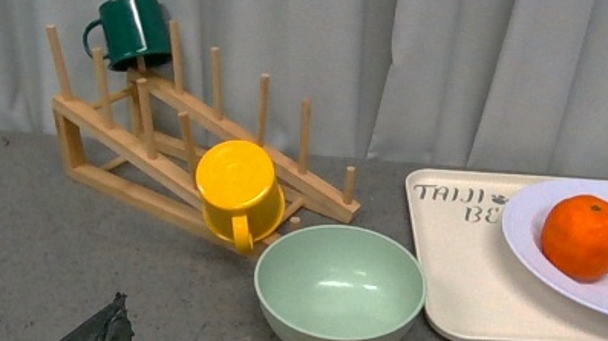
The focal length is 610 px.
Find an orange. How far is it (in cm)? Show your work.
Pixel: (585, 228)
Opposite edges: (566, 273), (602, 200)
Size in pixels = sqrt((602 - 566)^2 + (273 - 200)^2) = 81 px
Physical size: about 7.4 cm
Depth = focal length * physical size / size in pixels = 610 * 7.4 / 81 = 55.7 cm
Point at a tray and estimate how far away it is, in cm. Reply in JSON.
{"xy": [486, 300], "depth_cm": 55.3}
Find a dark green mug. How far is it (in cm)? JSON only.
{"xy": [135, 29], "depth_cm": 65.9}
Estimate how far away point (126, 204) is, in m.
0.65
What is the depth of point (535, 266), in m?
0.56
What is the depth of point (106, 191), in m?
0.67
